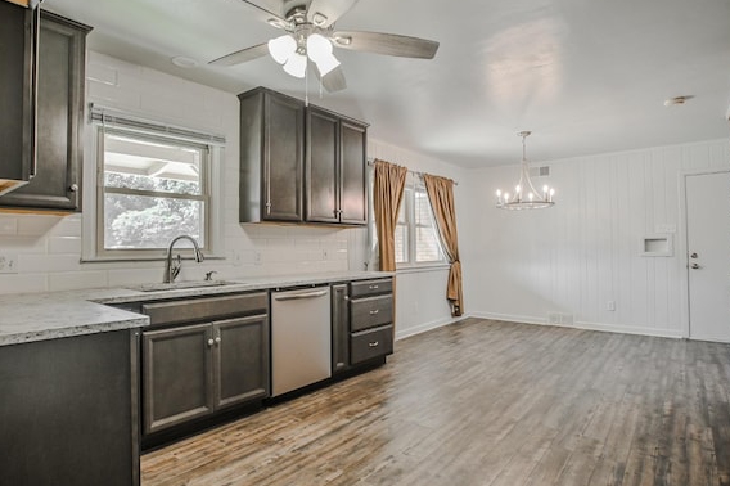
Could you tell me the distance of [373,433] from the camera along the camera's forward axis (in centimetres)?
276

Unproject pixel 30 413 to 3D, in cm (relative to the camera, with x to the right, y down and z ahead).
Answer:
(-107, 55, 137)

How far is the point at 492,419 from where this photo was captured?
9.89ft

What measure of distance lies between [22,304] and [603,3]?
11.0ft

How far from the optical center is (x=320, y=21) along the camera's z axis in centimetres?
183

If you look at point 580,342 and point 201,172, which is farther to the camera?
point 580,342

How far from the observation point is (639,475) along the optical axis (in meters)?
2.31

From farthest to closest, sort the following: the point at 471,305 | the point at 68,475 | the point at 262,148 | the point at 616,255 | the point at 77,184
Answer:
the point at 471,305
the point at 616,255
the point at 262,148
the point at 77,184
the point at 68,475

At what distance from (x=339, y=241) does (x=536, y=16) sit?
288cm

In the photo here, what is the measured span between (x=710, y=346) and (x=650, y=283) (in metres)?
0.97

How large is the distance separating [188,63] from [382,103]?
1.70 metres

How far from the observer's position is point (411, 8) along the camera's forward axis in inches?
92.0

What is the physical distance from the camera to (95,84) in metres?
2.80

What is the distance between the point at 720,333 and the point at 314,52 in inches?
238

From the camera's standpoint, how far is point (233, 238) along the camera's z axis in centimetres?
358

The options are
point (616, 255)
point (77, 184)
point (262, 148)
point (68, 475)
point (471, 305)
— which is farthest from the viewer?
point (471, 305)

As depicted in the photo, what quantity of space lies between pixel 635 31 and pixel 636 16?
208mm

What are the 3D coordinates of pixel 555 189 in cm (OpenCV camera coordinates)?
(287, -81, 652)

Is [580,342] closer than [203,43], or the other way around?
[203,43]

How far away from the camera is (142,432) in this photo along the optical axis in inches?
96.7

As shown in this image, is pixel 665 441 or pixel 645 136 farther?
pixel 645 136

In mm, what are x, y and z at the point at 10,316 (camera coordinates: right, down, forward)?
(-1365, 284, 1640)

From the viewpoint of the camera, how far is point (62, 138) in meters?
2.33
